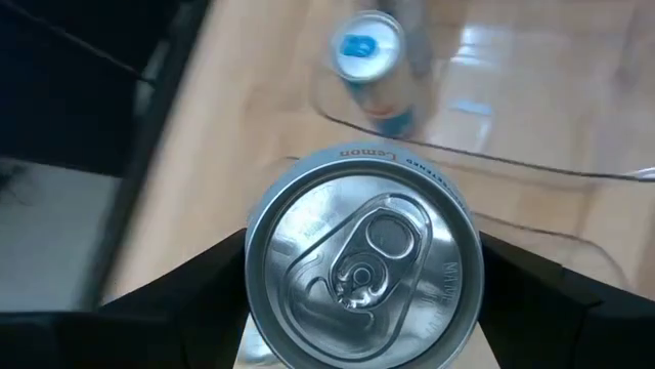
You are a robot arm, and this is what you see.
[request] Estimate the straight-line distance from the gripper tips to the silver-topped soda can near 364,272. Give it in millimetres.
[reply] 25mm
